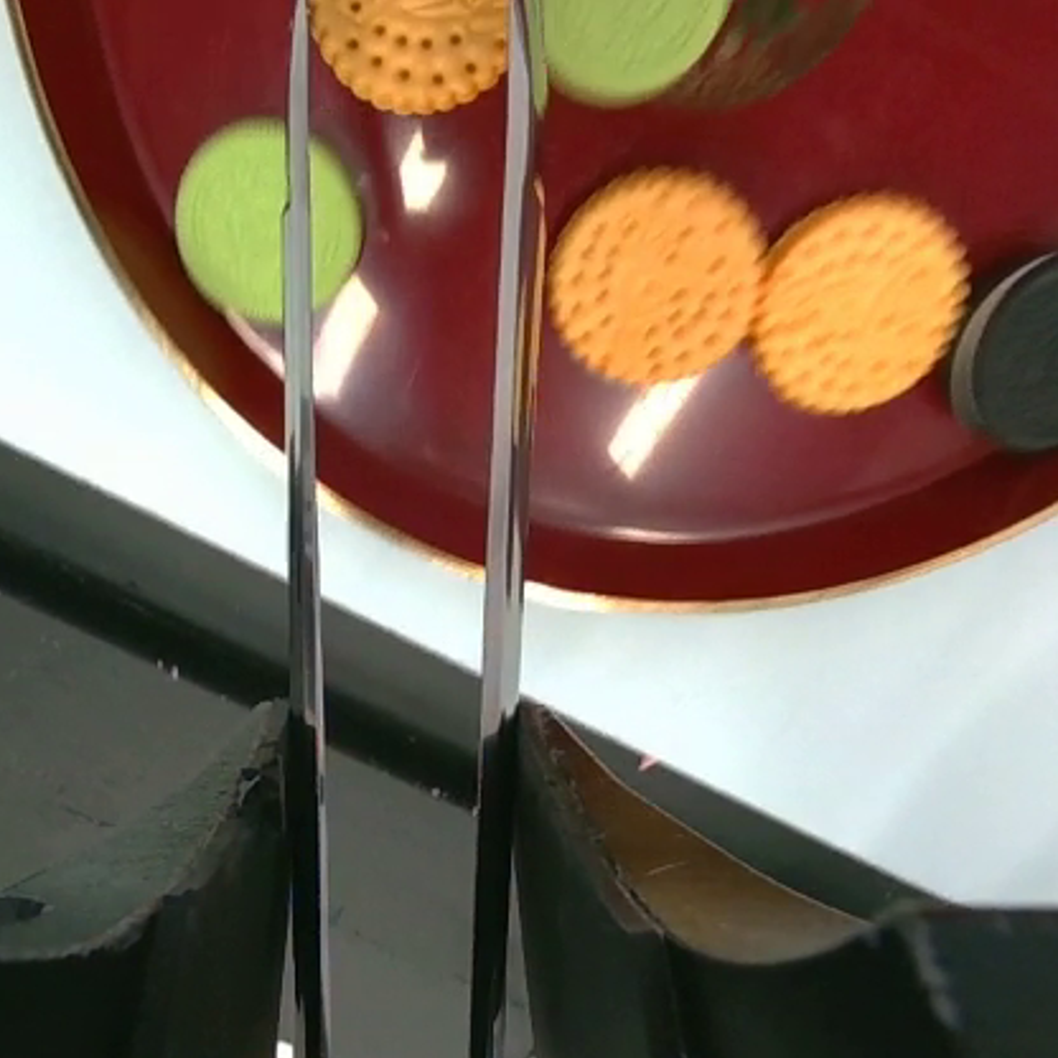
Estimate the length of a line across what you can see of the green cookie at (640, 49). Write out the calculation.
Physical size ≈ 3.4 cm
Edges: (548, 49), (705, 49)
Size in the image = 705 - 548 = 157 px
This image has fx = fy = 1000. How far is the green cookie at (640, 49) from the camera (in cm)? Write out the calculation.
Depth = focal length · physical size / size in the image = 1000 · 3.4 / 157 = 21.7 cm
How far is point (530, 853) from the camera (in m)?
0.125
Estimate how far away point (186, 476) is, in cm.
27.3
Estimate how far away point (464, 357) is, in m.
0.249
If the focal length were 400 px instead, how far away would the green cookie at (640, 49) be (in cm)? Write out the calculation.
Depth = focal length · physical size / size in the image = 400 · 3.4 / 157 = 8.7 cm
